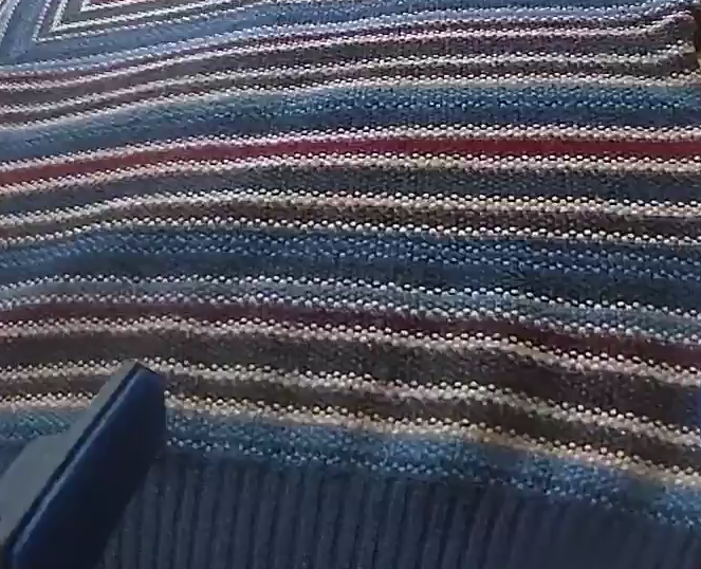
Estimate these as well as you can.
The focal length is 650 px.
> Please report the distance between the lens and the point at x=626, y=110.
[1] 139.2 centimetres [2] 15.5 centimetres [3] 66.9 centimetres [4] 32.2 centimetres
4
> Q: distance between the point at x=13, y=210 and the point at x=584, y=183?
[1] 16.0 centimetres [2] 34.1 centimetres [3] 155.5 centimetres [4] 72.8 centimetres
2
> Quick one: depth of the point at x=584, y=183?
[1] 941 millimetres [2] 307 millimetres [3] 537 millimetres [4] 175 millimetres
2
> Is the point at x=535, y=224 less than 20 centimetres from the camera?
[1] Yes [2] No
2
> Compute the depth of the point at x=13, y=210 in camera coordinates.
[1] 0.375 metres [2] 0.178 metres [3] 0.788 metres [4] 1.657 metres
1
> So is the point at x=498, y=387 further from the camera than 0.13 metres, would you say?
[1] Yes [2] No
1
